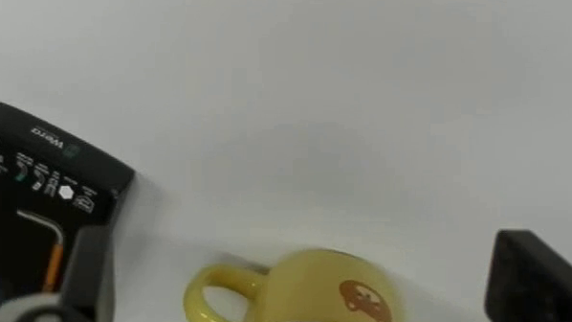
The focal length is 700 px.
| lens-to-surface at (367, 169) distance | 38 cm. |
| the mug @ (323, 287) camera distance | 36 cm. |
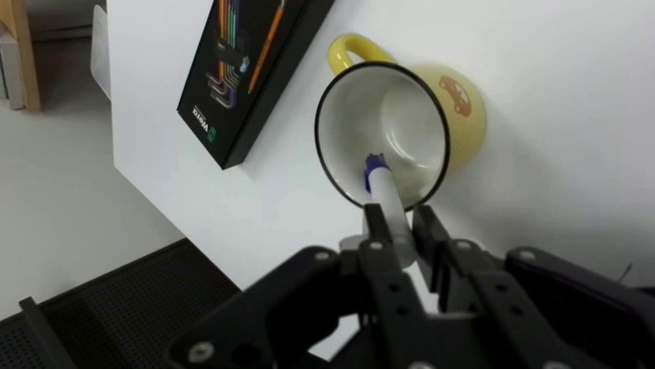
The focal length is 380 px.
| lens-to-mug @ (467, 129) distance | 23 cm. |
| the surface at (80, 237) camera distance | 90 cm. |
